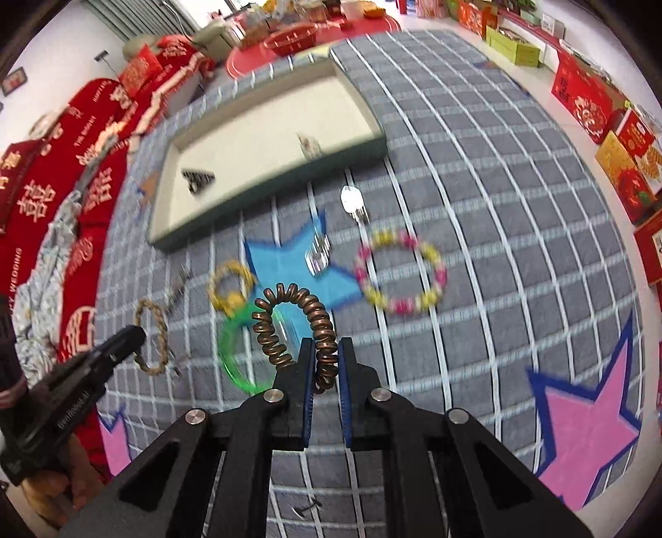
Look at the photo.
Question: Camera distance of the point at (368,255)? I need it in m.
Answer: Around 0.198 m

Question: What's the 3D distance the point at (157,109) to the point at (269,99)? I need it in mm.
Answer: Around 1279 mm

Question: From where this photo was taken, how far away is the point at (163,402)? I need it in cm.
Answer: Around 22.7 cm

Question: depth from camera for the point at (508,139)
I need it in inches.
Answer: Around 7.2 in

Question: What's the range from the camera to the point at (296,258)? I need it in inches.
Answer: Around 8.6 in

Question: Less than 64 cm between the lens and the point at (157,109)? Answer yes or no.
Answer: No

